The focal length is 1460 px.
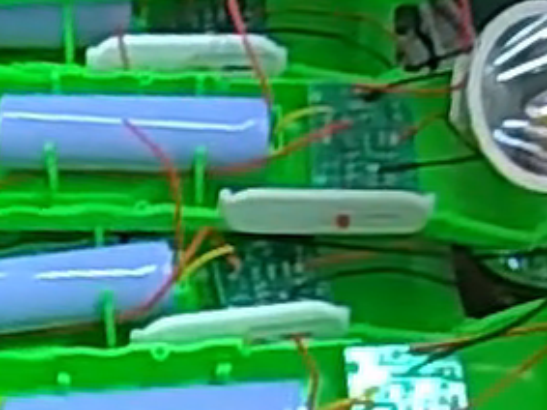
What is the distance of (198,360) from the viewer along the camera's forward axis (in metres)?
0.33

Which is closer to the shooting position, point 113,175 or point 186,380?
point 186,380

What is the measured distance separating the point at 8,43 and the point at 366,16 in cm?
9.8

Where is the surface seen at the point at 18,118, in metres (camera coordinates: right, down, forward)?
(-0.063, -0.021, 0.357)

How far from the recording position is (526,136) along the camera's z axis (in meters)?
0.36

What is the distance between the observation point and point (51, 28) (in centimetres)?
38.7

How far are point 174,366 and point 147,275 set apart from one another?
0.109 feet

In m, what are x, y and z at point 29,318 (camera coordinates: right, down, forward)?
(-0.059, 0.027, 0.350)

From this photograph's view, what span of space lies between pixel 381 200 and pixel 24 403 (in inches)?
3.87

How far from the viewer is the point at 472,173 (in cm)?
36.4

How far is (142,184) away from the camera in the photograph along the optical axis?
0.36 m

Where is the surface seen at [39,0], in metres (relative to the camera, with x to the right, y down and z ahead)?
(-0.061, -0.053, 0.377)

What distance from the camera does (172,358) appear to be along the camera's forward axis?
331 millimetres

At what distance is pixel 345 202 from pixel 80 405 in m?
0.08

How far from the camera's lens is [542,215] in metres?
0.36

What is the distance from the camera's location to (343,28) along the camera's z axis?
0.40m

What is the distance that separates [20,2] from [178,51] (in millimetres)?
43

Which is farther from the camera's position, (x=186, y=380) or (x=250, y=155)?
(x=250, y=155)

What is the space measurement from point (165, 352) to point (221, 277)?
0.120 feet

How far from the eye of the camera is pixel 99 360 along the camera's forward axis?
33.1cm
